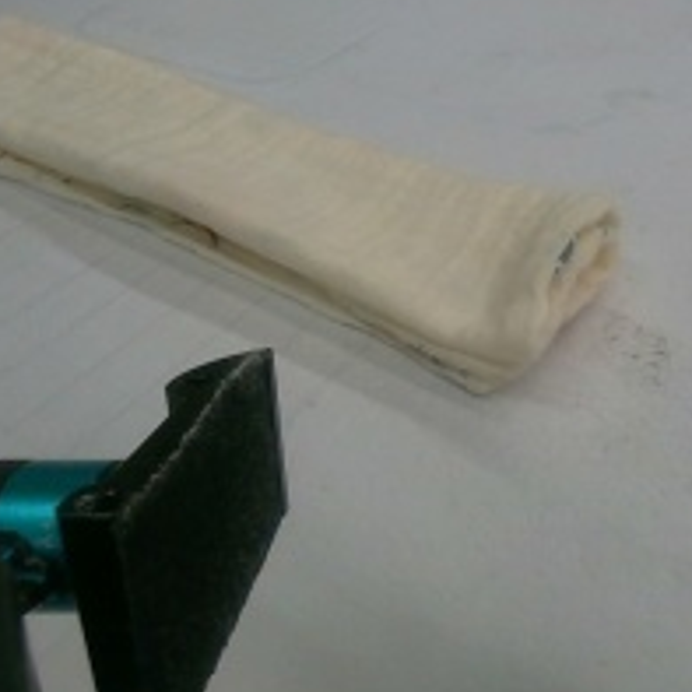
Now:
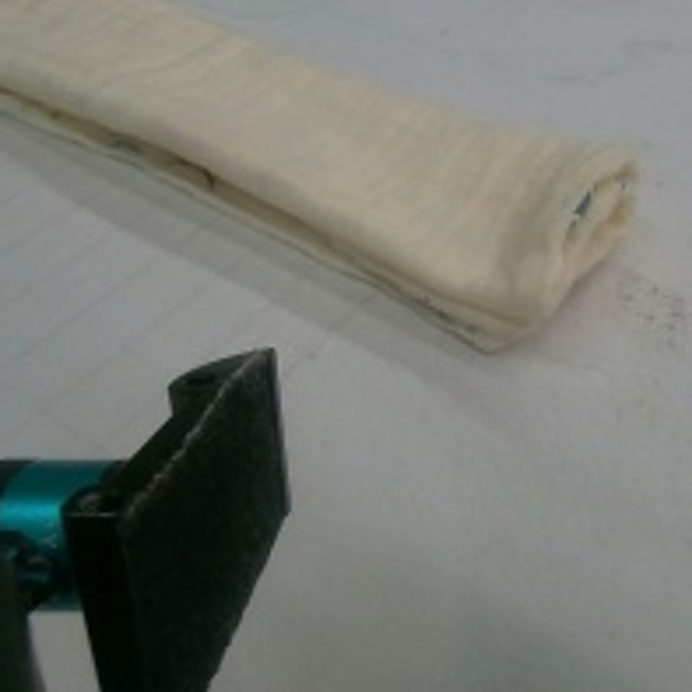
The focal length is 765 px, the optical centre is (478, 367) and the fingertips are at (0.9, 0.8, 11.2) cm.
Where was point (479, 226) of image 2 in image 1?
[470, 275]
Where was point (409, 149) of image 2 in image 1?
[402, 203]
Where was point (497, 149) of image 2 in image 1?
[485, 201]
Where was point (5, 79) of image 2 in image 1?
[21, 148]
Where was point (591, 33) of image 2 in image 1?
[576, 85]
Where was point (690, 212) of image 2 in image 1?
[672, 254]
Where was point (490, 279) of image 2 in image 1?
[480, 325]
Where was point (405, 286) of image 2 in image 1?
[400, 334]
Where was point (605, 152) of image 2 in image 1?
[588, 201]
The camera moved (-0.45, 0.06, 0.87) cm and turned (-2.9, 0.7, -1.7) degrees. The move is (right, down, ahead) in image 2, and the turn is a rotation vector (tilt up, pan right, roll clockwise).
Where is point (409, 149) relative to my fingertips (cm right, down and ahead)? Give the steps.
In image 1: (402, 203)
Lens distortion: small
Without the rotation = (402, 203) rotated by (2.9, -0.7, 1.7) degrees = (397, 159)
Parallax in x = 397 - 409 = -12 px
Pixels from centre = 397 - 478 = -81 px
Depth = (focal length * move right - pixels from centre * move ahead) / parallax = (765 * (-0.45) - (-81) * 0.87) / (-12) = (-344.25 - (-70.47)) / (-12) = -273.78 / (-12) = 22.8 cm
Right of the camera = (x - centre x) * depth / focal length = (409 - 478) * 22.8 / 765 = -2.1 cm
Down from the camera = (y - centre y) * depth / focal length = (149 - 367) * 22.8 / 765 = -6.5 cm
From the fingertips = (right, down, depth) - fingertips = (-2.1, -6.5, 22.8) - (0.9, 0.8, 11.2) = (-3.0, -7.3, 11.6) cm
Is that point where the fingertips would close? no
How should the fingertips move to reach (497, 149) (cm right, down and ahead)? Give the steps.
In image 1: (485, 201)
Lens distortion: small
Without the rotation = (485, 201) rotated by (2.9, -0.7, 1.7) degrees = (481, 160)
Parallax in x = 481 - 497 = -16 px
Pixels from centre = 481 - 478 = 3 px
Depth = (focal length * move right - pixels from centre * move ahead) / parallax = (765 * (-0.45) - 3 * 0.87) / (-16) = (-344.25 - 2.61) / (-16) = -346.86 / (-16) = 21.7 cm
Right of the camera = (x - centre x) * depth / focal length = (497 - 478) * 21.7 / 765 = 0.5 cm
Down from the camera = (y - centre y) * depth / focal length = (149 - 367) * 21.7 / 765 = -6.2 cm
From the fingertips = (right, down, depth) - fingertips = (0.5, -6.2, 21.7) - (0.9, 0.8, 11.2) = (-0.4, -7.0, 10.5) cm
Is that point where the fingertips would close? no
